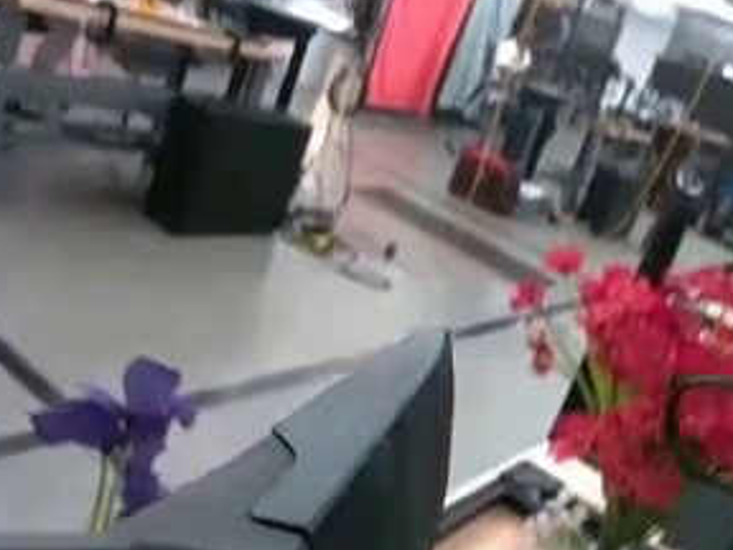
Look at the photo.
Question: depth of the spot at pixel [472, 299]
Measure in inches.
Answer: From the viewpoint of this photo, the spot at pixel [472, 299] is 160.2 in away.

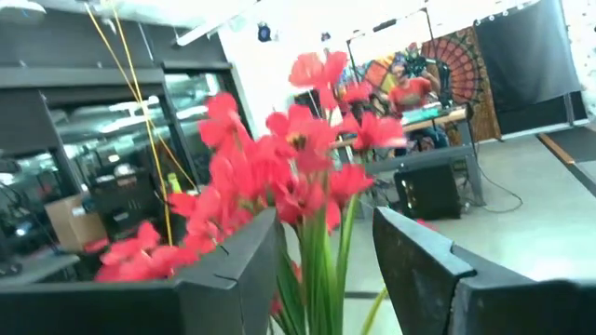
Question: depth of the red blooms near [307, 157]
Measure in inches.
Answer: From the viewpoint of this photo, the red blooms near [307, 157] is 5.8 in away.

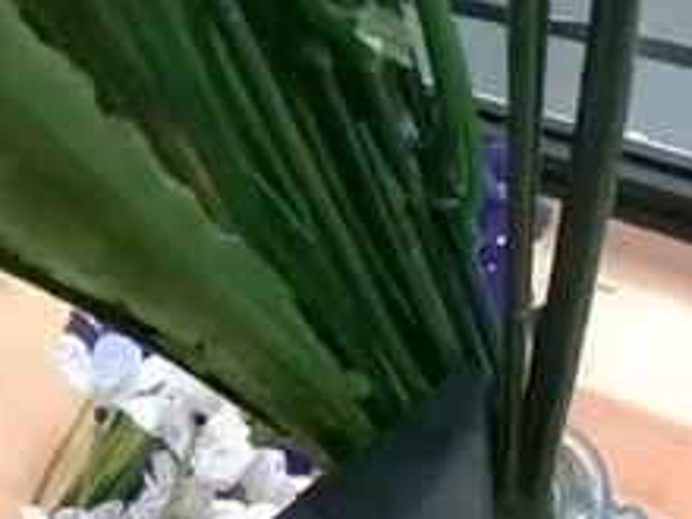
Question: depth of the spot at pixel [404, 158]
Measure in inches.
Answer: From the viewpoint of this photo, the spot at pixel [404, 158] is 4.1 in away.

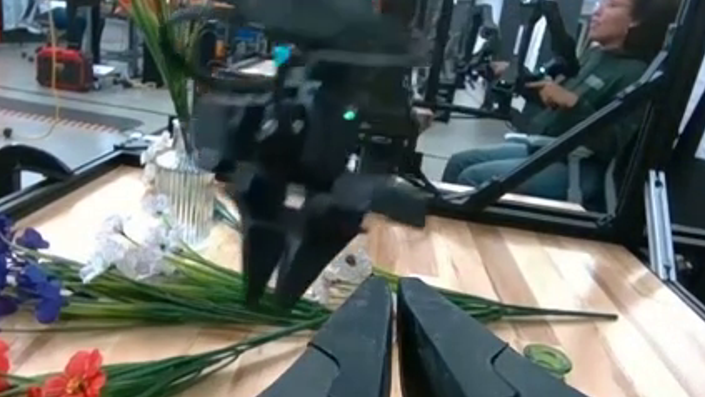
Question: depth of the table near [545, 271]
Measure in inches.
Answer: From the viewpoint of this photo, the table near [545, 271] is 24.9 in away.

